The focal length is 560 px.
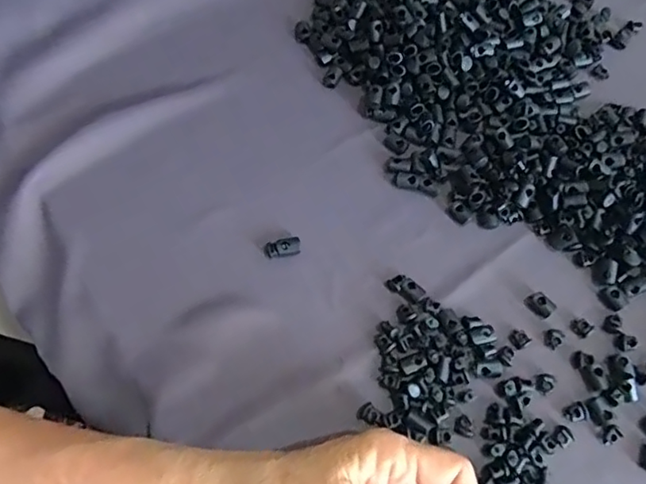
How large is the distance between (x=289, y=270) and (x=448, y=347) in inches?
4.17

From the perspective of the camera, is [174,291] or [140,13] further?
[140,13]

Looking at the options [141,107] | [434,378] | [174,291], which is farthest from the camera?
[141,107]

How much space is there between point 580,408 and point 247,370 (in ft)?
0.614

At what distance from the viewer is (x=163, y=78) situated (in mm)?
401

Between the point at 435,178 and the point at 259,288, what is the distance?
5.22 inches

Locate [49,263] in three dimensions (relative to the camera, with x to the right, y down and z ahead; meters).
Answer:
(-0.169, 0.013, 0.361)

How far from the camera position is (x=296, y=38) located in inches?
16.31

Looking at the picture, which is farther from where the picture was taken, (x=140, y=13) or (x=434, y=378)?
(x=140, y=13)

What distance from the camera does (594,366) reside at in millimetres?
314

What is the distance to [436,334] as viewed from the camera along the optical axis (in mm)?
322

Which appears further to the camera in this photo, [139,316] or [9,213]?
[9,213]

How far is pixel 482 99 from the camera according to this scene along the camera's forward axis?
37.9 cm

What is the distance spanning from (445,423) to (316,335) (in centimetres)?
8.7

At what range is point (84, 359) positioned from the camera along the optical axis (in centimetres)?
33.6

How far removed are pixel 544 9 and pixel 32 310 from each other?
405 mm

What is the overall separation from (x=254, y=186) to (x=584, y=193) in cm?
21.0

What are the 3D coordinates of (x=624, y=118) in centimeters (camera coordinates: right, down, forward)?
(20.9, -8.5, 37.4)

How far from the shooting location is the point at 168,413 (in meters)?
0.318

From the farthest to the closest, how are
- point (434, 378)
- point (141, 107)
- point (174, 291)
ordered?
point (141, 107), point (174, 291), point (434, 378)

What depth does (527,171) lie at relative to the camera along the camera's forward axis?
0.350 meters

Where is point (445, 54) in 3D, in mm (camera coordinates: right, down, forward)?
(84, -129, 378)

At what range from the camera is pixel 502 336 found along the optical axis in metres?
0.323
